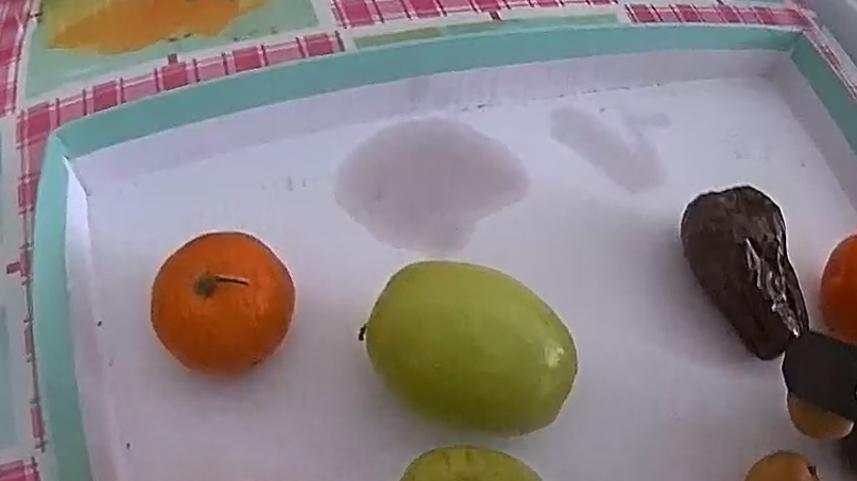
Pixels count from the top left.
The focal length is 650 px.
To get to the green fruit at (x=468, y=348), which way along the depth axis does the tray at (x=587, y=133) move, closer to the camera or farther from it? Closer.
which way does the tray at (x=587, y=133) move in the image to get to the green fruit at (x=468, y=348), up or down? Down.
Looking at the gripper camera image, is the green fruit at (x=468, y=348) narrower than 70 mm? Yes.
